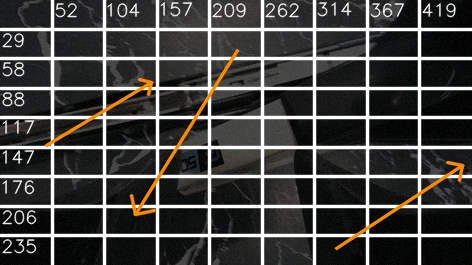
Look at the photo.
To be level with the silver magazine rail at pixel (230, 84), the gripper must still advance 0.044 m.
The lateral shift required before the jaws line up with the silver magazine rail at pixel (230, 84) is 0.004 m left.
